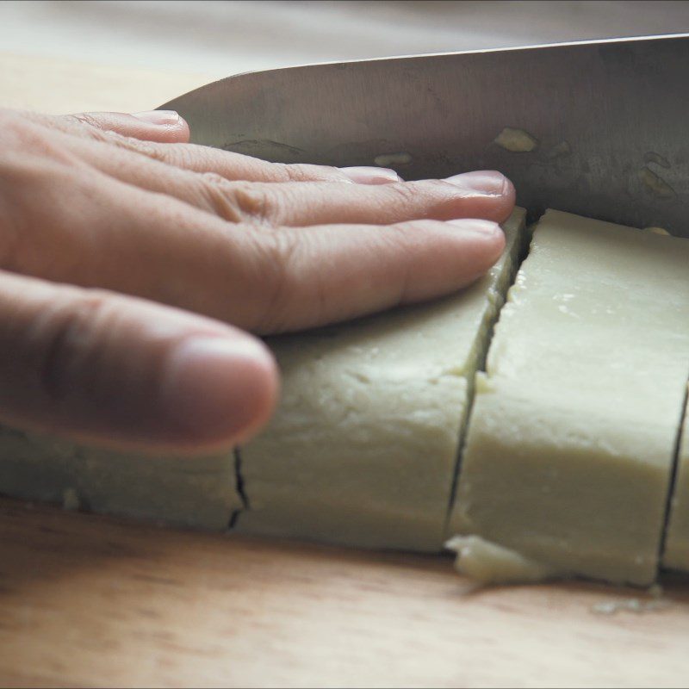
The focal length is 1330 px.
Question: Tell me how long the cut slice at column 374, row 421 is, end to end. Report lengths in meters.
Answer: 0.070 meters

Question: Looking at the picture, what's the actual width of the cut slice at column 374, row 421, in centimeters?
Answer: 4.0 centimeters

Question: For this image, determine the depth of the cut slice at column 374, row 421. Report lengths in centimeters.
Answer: 22.8 centimeters

